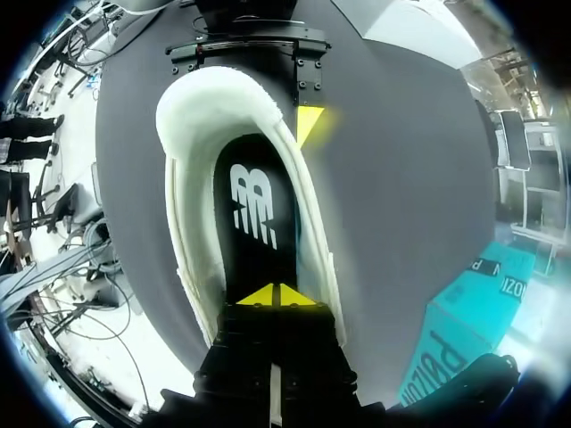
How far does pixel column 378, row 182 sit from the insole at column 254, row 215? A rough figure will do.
about 14 cm
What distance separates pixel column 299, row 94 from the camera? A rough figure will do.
about 12 cm
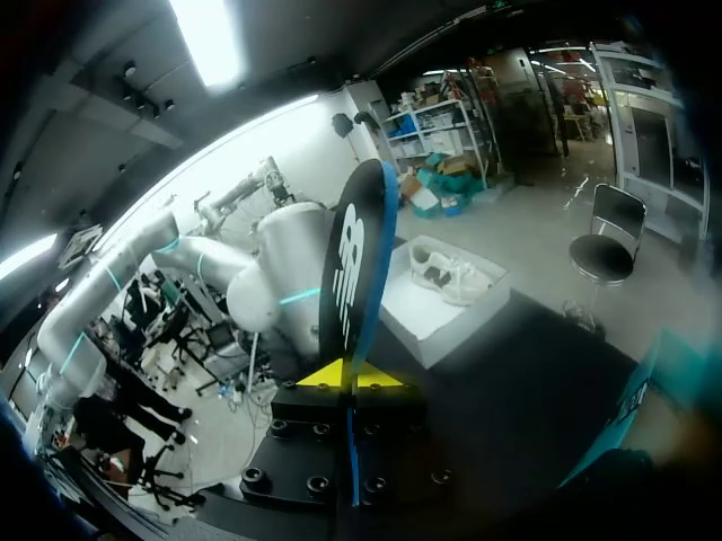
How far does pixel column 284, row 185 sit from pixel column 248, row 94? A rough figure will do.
about 355 cm
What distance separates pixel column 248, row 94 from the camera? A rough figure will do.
about 321 cm
